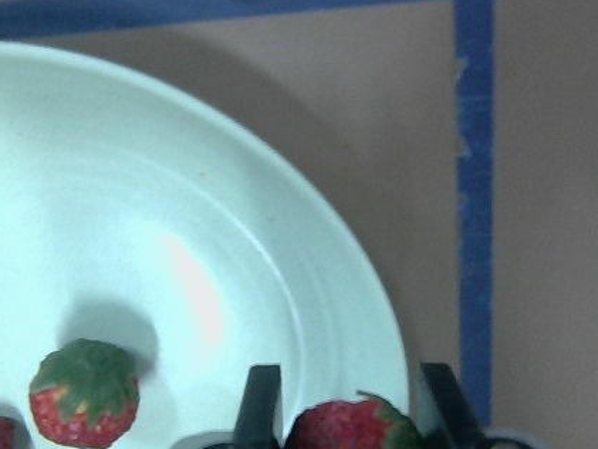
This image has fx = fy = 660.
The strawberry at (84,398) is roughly 3.3cm across.
